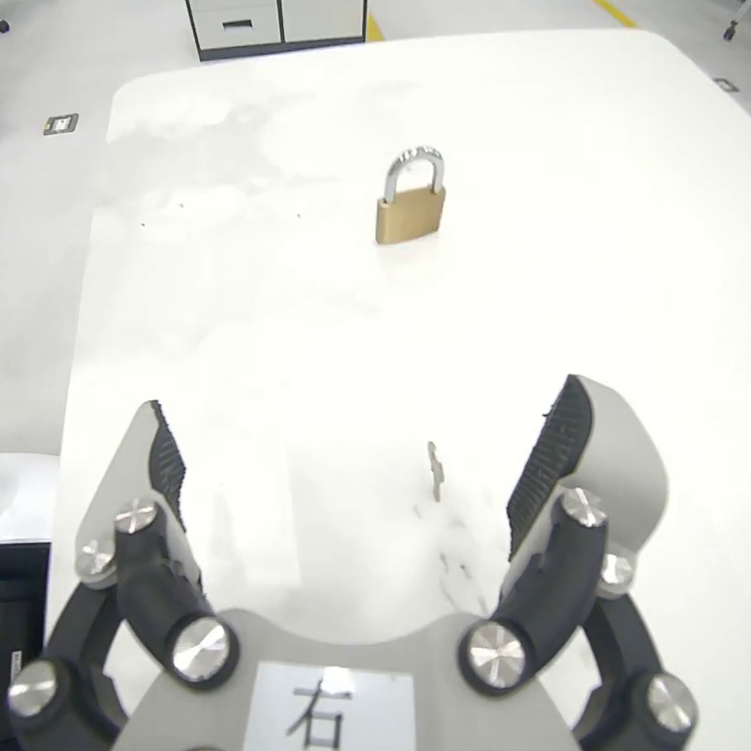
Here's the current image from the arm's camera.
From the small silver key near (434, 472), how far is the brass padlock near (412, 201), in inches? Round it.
approx 7 inches
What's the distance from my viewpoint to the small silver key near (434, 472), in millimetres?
Around 201 millimetres.
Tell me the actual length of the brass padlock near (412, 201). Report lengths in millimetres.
Around 59 millimetres, longest side.
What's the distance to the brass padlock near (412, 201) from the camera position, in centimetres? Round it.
About 25 centimetres from the camera.
